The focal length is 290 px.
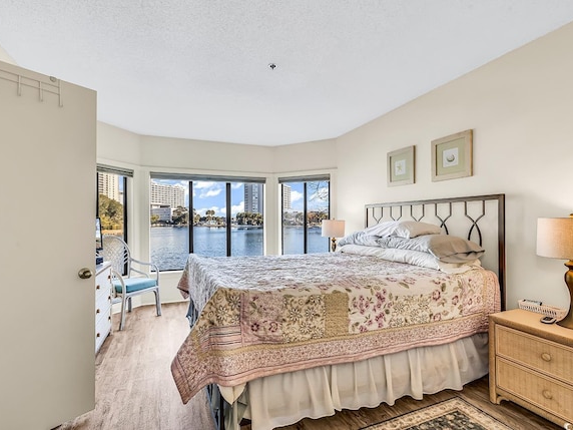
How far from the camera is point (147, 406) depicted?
77.2 inches

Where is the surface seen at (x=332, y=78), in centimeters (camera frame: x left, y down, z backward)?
(-42, -129, -276)

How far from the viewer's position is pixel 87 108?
1.73 meters

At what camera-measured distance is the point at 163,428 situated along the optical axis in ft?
5.76

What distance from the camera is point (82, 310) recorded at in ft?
5.61

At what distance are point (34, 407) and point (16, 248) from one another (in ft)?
2.99

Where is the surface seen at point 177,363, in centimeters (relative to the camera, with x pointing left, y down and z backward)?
(59, 80, -153)

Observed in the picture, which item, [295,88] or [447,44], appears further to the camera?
[295,88]

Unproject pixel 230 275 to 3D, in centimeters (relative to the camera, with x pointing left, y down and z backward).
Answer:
(41, 44, -210)

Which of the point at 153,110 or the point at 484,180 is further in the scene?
the point at 153,110

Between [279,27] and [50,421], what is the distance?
2850 mm

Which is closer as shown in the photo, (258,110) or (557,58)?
(557,58)

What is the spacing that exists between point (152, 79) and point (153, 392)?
2.69 meters

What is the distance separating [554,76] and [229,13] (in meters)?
2.35

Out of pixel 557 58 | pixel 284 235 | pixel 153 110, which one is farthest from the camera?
pixel 284 235

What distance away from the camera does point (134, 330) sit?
11.0 feet

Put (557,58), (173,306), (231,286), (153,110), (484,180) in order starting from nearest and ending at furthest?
(231,286), (557,58), (484,180), (153,110), (173,306)

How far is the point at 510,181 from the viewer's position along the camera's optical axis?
247cm

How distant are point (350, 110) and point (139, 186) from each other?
3290mm

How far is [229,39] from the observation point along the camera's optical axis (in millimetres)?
2108

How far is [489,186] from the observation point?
2.62 m

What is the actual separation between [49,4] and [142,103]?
1557 millimetres

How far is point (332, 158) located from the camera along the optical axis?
4841 mm
